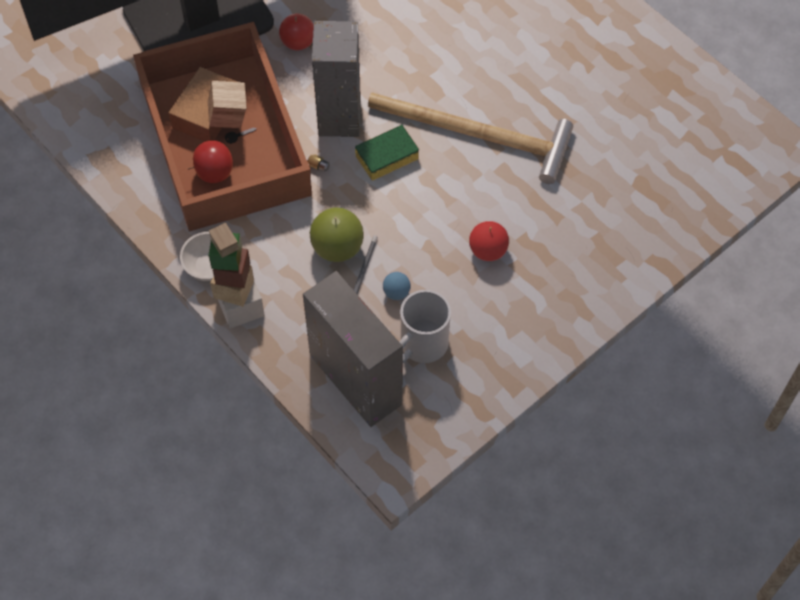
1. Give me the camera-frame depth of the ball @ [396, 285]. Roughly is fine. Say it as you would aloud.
two hundred eleven centimetres
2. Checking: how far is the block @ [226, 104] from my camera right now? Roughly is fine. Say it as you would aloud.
two hundred twenty centimetres
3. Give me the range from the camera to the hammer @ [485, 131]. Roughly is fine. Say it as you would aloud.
two hundred twenty-six centimetres
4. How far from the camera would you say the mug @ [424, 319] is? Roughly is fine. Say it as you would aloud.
two hundred twelve centimetres
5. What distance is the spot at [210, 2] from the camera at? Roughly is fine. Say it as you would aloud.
two hundred thirty-four centimetres
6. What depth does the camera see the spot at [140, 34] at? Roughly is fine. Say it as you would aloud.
two hundred thirty-seven centimetres
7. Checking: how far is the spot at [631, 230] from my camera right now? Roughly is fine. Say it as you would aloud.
two hundred twenty centimetres
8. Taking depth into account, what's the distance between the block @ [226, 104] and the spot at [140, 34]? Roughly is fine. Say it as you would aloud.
twenty-seven centimetres
